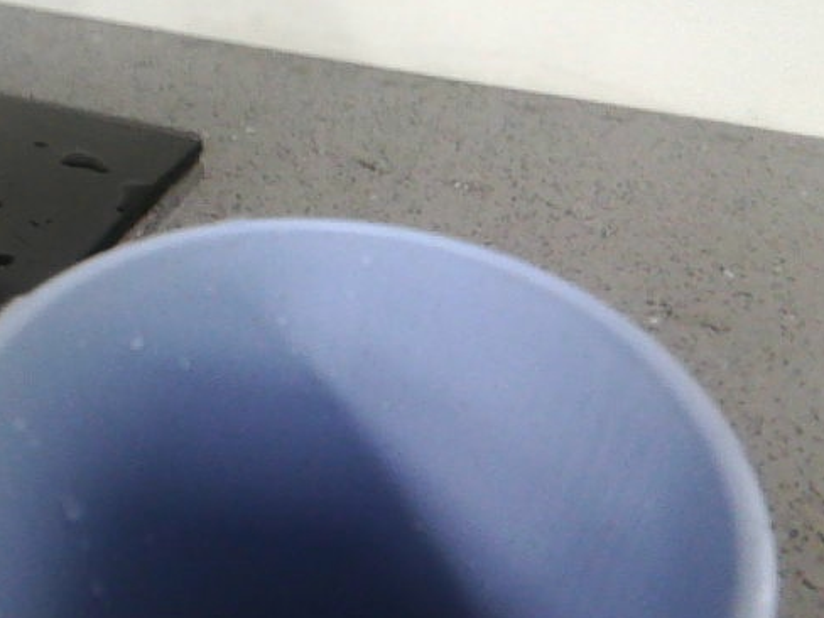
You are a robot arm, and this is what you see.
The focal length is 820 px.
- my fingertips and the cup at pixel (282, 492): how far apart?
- about 1.4 centimetres
